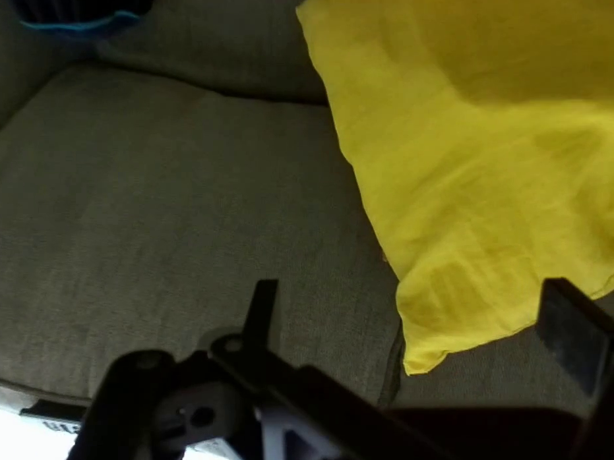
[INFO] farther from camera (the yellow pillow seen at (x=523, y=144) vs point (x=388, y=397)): point (x=388, y=397)
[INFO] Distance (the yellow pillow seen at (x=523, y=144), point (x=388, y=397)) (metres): 0.285
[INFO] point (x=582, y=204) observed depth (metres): 0.354
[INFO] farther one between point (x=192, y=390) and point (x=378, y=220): point (x=378, y=220)
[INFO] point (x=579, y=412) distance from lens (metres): 0.480
